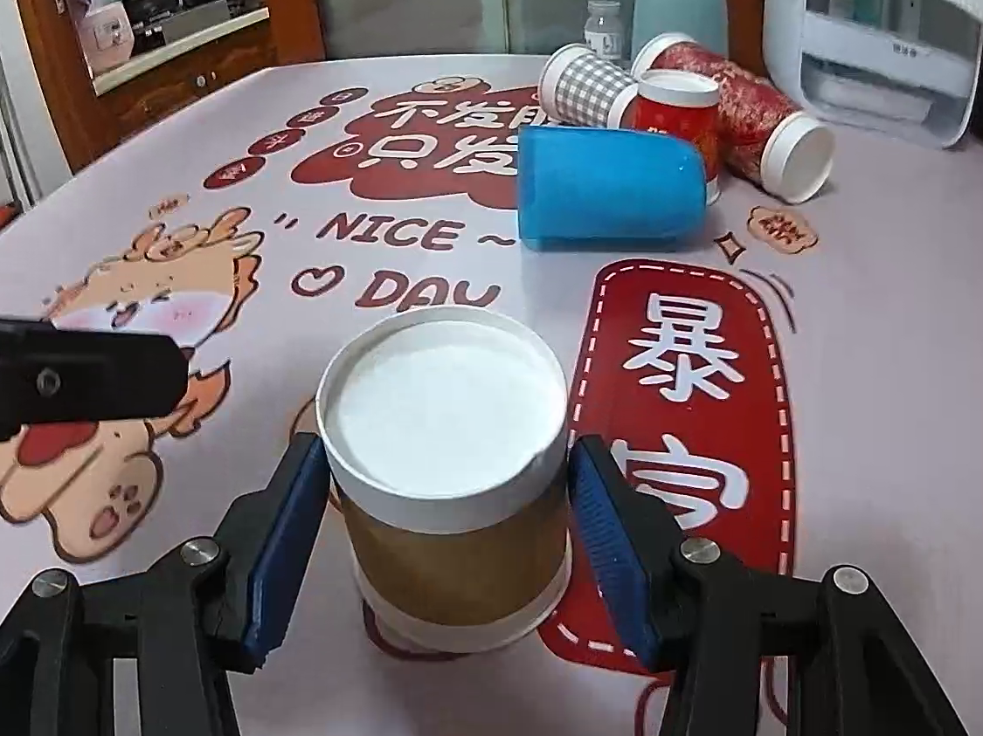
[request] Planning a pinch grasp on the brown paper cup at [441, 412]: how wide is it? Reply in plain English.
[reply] Just about 4.6 centimetres.
